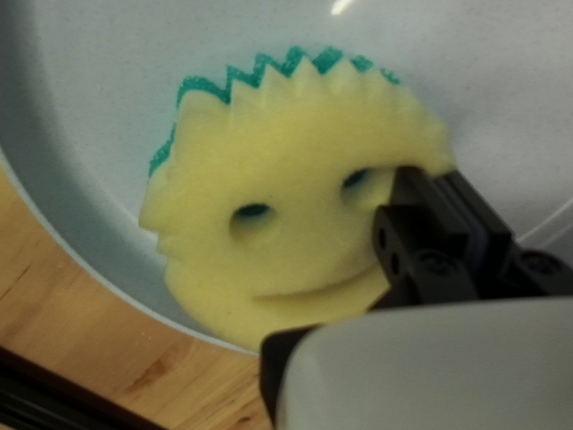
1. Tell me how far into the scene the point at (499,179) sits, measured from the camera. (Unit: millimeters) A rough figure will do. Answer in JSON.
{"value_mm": 201}
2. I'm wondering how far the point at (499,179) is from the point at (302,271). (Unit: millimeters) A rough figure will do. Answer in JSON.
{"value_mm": 89}
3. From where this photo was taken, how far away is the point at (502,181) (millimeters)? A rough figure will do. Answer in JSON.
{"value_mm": 201}
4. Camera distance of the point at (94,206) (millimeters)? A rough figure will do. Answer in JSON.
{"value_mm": 172}
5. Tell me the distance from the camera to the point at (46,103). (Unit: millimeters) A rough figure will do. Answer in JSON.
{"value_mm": 154}
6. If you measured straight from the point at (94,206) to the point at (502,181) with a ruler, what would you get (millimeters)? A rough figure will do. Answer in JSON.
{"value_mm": 156}
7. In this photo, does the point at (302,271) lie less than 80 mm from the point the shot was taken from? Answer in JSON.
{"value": false}
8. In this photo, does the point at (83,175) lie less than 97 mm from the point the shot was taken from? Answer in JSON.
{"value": false}
